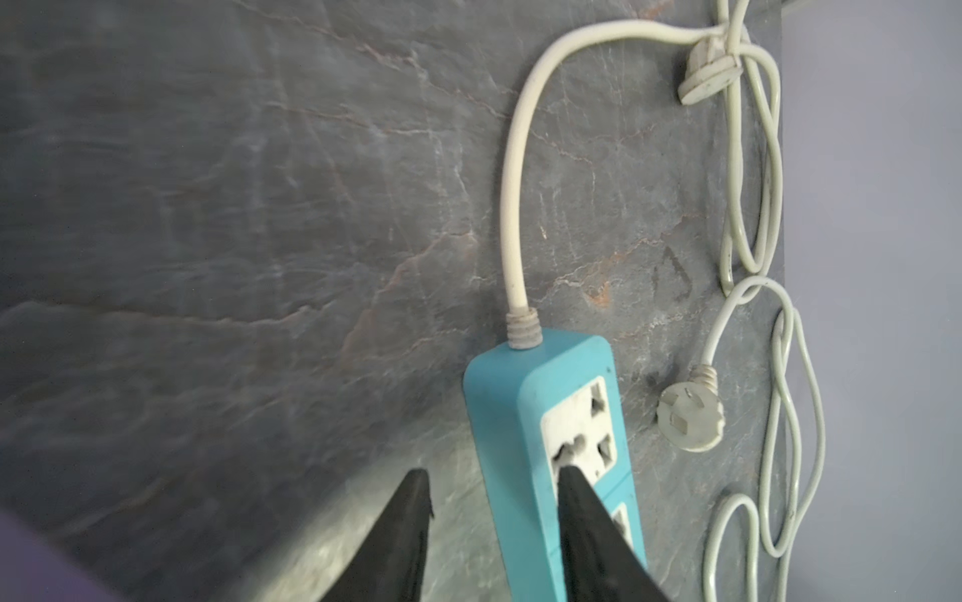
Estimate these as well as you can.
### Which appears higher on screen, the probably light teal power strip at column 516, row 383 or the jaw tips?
The probably light teal power strip at column 516, row 383.

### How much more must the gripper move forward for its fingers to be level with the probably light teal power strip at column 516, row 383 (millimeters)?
21mm.

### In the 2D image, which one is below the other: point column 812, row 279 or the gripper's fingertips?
The gripper's fingertips.

